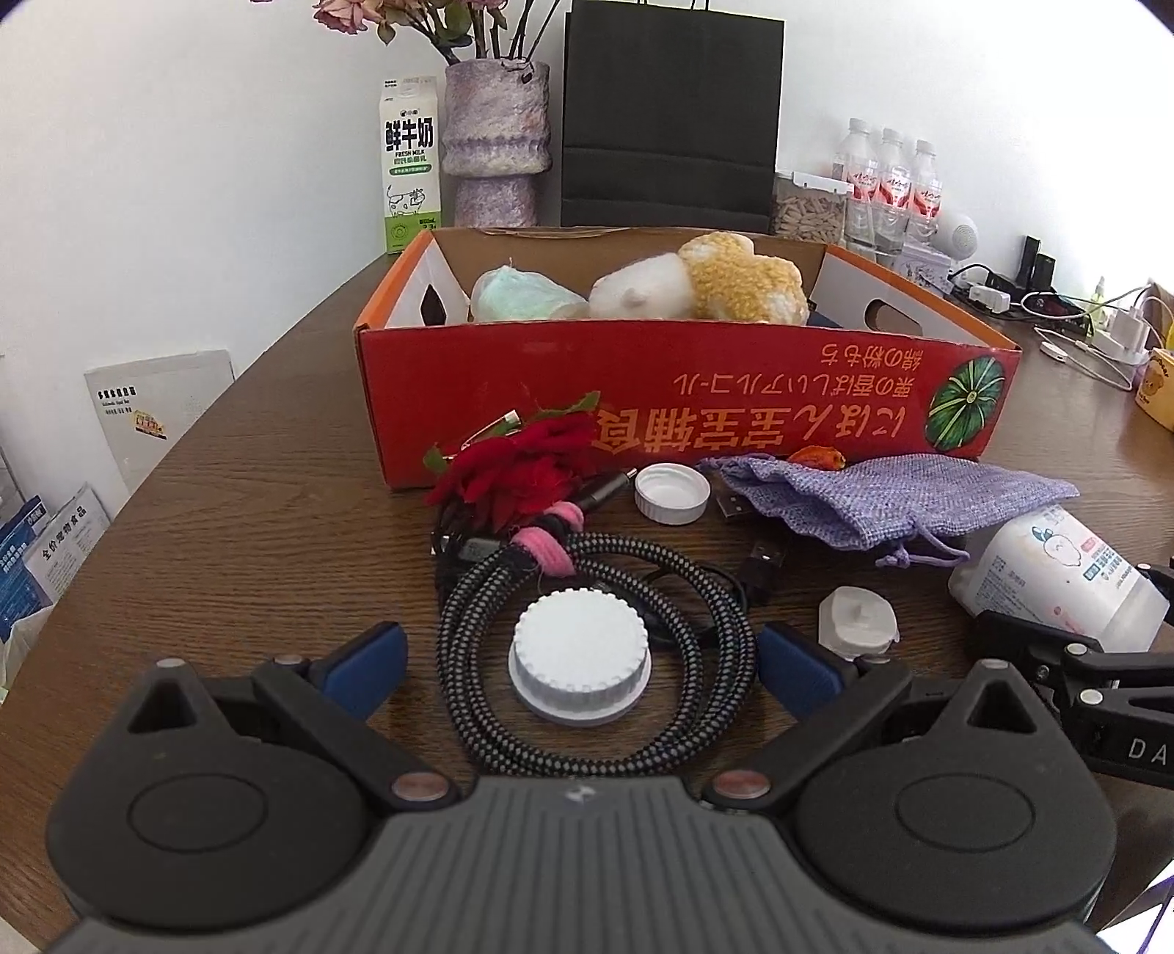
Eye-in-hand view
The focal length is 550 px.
**Tell me how wide the white ribbed cap located at <580, 664> is.
[A] 8.9 centimeters [B] 3.8 centimeters [C] 13.6 centimeters [D] 5.9 centimeters**
B

**The milk carton located at <409, 117> — depth?
[A] 52.0 centimeters [B] 84.6 centimeters**
A

**What's the length of the vector from the white ribbed cap located at <580, 664> to the smaller white cap located at <858, 621>?
[A] 23.8 centimeters [B] 5.8 centimeters [C] 14.8 centimeters [D] 9.2 centimeters**
D

